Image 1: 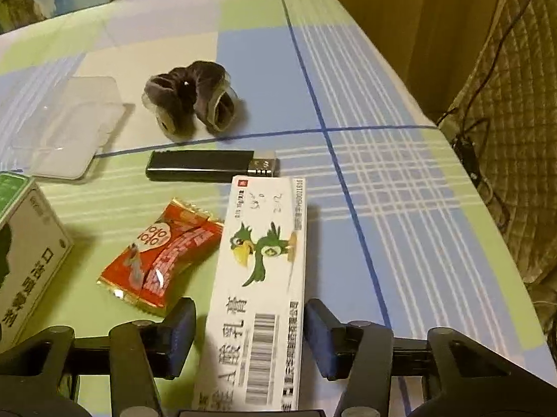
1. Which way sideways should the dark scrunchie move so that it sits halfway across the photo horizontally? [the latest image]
Right.
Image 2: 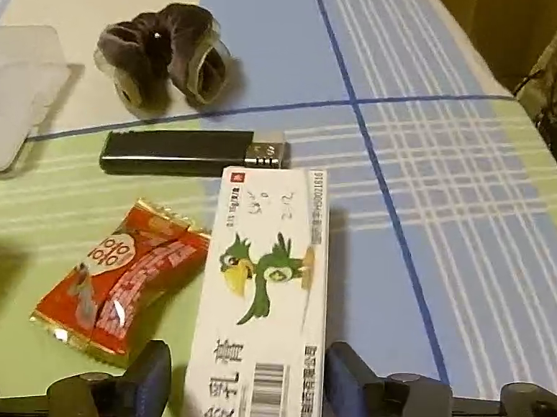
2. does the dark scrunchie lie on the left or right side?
Left.
